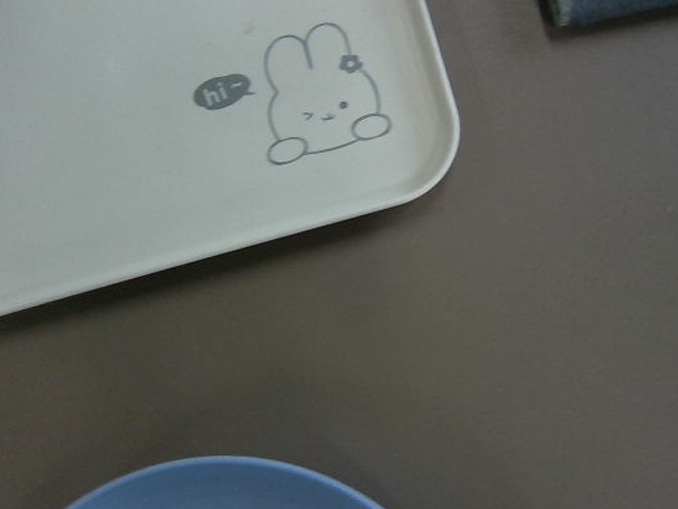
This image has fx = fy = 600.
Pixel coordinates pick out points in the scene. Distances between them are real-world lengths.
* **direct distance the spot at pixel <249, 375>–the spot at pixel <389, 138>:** 128 millimeters
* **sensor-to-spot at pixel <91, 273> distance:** 292 millimeters
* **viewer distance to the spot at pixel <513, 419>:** 268 millimeters
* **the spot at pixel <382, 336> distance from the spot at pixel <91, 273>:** 141 millimeters
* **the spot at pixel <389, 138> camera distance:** 284 millimeters
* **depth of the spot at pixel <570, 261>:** 271 millimeters
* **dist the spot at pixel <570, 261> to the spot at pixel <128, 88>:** 229 millimeters
